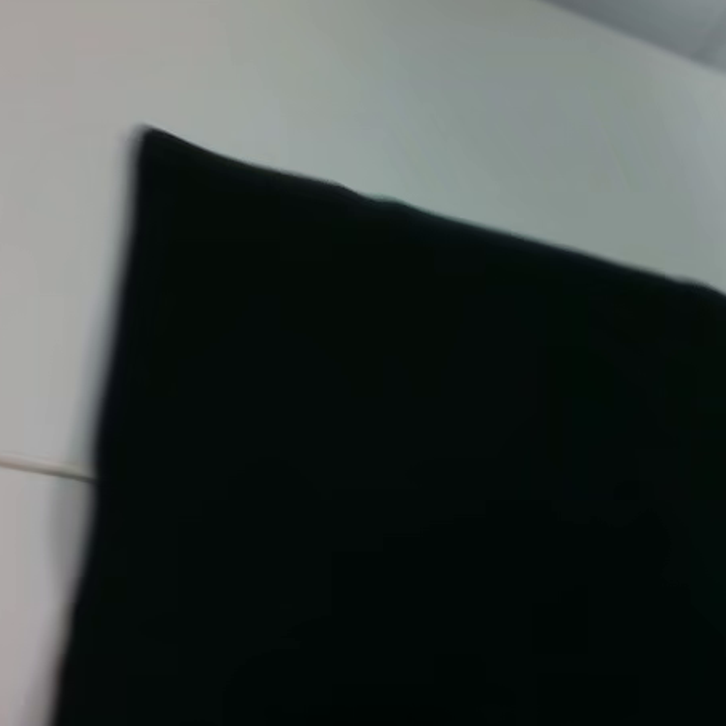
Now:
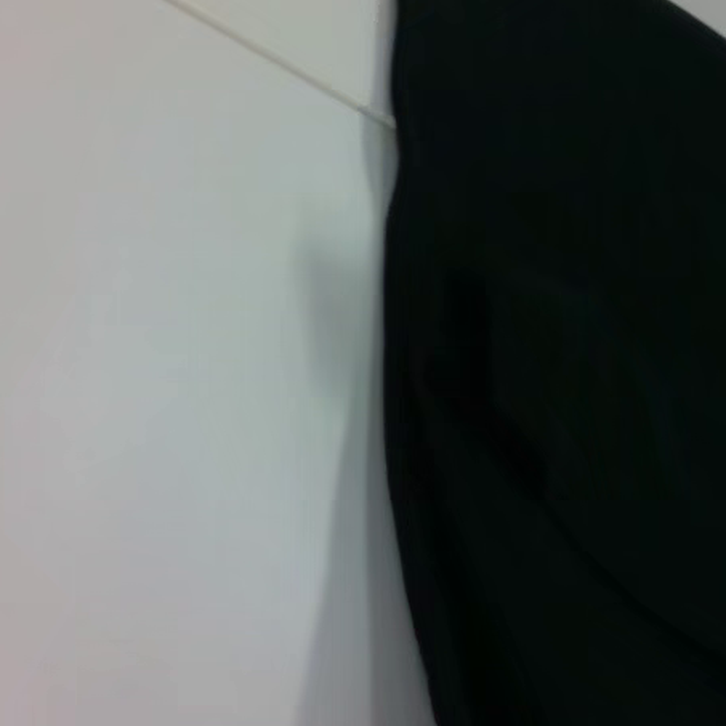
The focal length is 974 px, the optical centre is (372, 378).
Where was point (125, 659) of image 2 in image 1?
out of view
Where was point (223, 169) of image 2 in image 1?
out of view
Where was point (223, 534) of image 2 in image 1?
out of view
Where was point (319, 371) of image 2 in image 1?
out of view
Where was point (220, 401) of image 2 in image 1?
out of view
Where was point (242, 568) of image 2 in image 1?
out of view
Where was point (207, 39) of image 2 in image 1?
out of view
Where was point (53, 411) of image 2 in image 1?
out of view
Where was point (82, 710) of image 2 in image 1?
out of view
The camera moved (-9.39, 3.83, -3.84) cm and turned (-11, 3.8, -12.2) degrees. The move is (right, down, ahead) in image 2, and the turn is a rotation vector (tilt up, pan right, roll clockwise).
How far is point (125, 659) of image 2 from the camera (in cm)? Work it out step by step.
Match in image 1: out of view, so can't triangulate
Depth by eye: about 18.0 cm
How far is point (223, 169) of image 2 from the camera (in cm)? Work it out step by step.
Match in image 1: out of view, so can't triangulate
Depth by eye: about 25.4 cm
